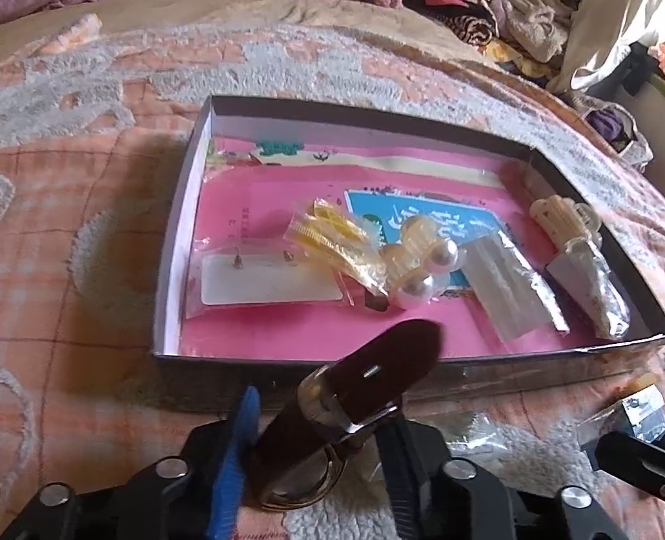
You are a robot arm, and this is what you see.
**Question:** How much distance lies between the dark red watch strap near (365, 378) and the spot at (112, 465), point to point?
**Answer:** Measured in 3D, the distance from the dark red watch strap near (365, 378) to the spot at (112, 465) is 0.102 metres.

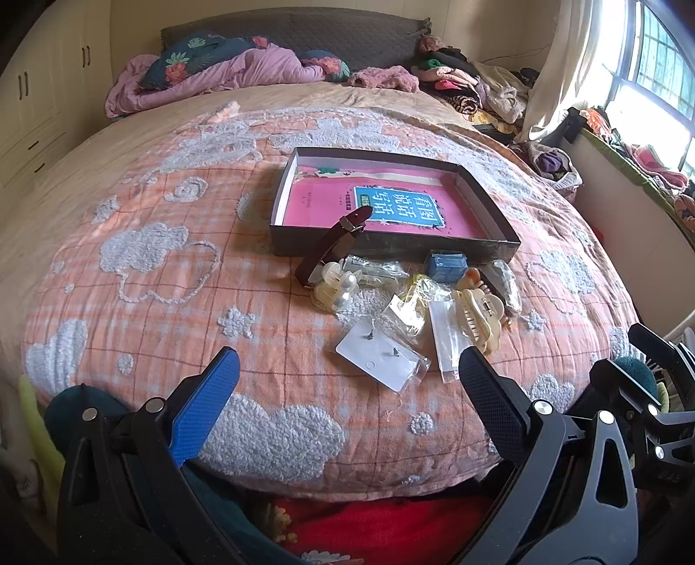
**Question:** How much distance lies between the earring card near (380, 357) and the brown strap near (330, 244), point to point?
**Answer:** Measured in 3D, the distance from the earring card near (380, 357) to the brown strap near (330, 244) is 0.106 metres.

